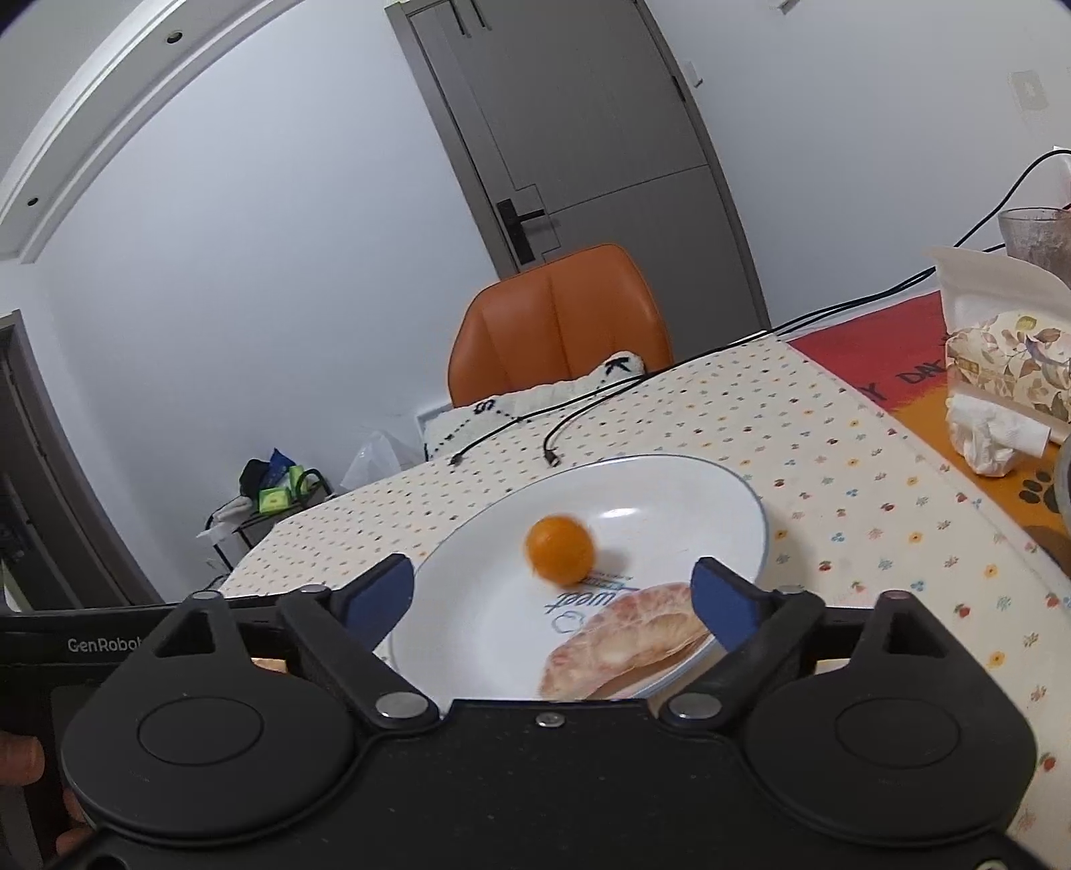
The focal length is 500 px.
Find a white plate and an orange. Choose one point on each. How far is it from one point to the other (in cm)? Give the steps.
White plate: pixel (481, 626), depth: about 28.6 cm
Orange: pixel (559, 548), depth: about 27.9 cm
Difference in the image plane: about 6.9 cm
Depth difference = 28.6 - 27.9 = 0.7 cm
Total distance = sqrt(difference in the image plane^2 + depth difference^2) = sqrt(6.9^2 + 0.7^2) = 6.9 cm
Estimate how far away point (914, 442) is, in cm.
26.6
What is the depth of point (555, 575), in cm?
28.1
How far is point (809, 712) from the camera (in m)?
0.05
